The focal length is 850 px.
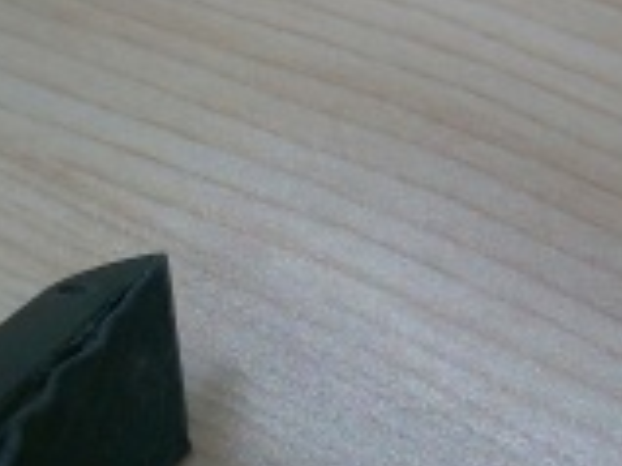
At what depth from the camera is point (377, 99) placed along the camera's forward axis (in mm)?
121

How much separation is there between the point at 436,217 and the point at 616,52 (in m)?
0.038

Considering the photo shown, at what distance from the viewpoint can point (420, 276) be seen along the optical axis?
10.6 centimetres

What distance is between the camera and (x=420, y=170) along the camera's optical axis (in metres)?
0.114

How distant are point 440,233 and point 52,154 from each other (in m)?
0.055

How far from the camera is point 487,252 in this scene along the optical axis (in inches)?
4.19

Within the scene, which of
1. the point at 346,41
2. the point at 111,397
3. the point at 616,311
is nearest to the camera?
the point at 111,397

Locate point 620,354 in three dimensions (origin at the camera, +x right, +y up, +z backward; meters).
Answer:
(0.037, -0.015, -0.097)

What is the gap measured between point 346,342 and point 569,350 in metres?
0.027

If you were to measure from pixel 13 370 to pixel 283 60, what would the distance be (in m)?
0.069

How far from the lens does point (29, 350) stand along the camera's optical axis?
0.072 metres

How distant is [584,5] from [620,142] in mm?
25

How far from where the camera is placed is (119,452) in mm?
79

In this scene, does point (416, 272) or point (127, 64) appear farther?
point (127, 64)

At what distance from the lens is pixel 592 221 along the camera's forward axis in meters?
0.106

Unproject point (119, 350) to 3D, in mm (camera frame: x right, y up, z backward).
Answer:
(-16, -10, -79)

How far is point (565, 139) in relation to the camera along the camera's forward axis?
0.369 ft

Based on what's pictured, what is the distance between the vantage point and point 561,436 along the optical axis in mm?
93

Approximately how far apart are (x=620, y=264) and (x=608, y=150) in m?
0.017

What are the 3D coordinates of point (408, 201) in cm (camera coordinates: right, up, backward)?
(1.3, 0.4, -11.2)

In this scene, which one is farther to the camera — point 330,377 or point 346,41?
point 346,41

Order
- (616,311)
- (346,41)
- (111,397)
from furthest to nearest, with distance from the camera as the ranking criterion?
(346,41) > (616,311) > (111,397)

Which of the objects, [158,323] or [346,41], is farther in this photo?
[346,41]
